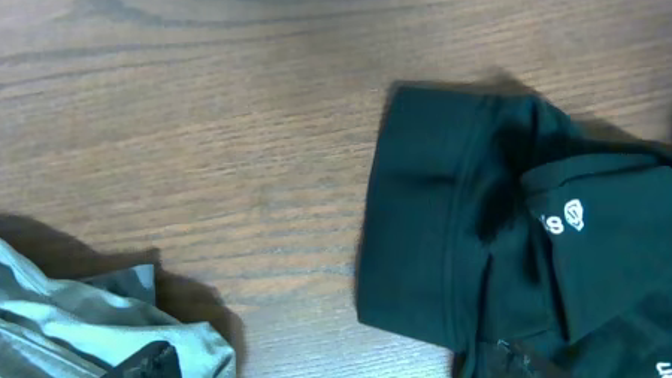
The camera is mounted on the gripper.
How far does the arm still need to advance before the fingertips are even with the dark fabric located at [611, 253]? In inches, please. Roughly 6.6 inches.
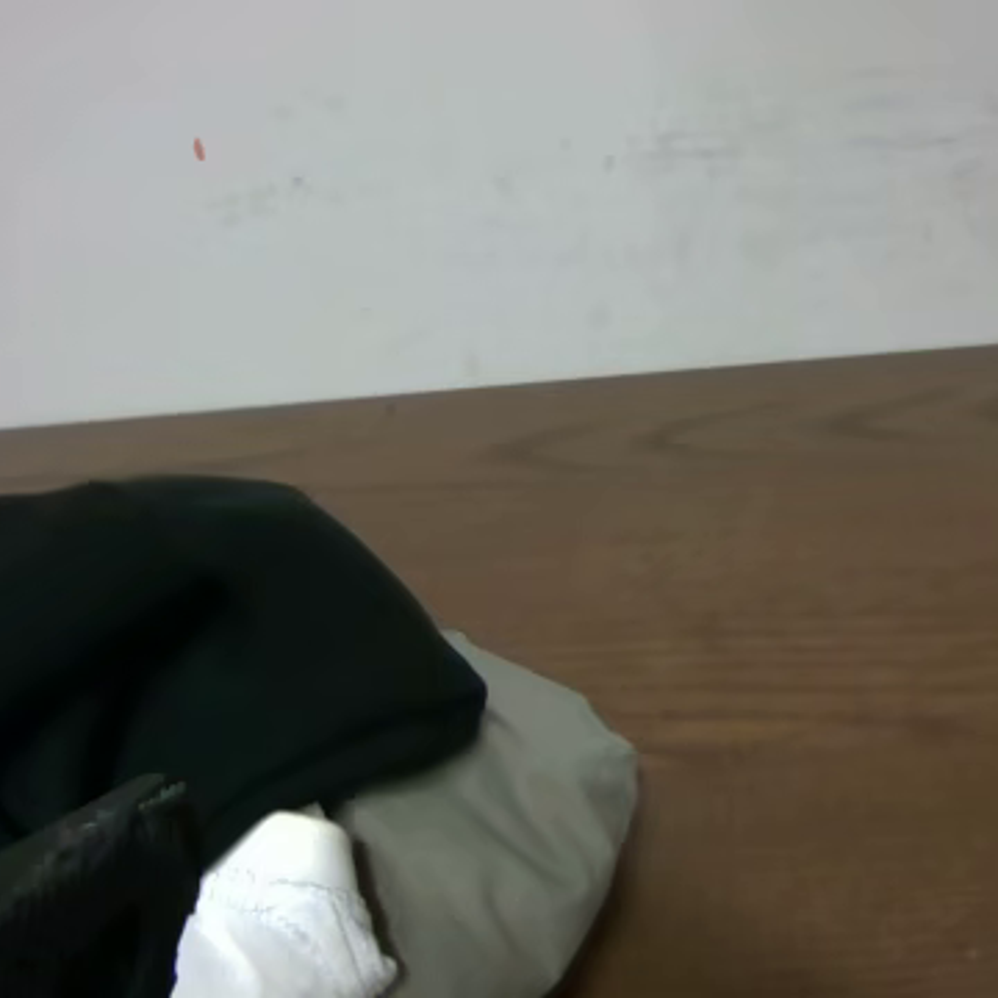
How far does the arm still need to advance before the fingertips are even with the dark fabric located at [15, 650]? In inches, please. Roughly 3.0 inches.
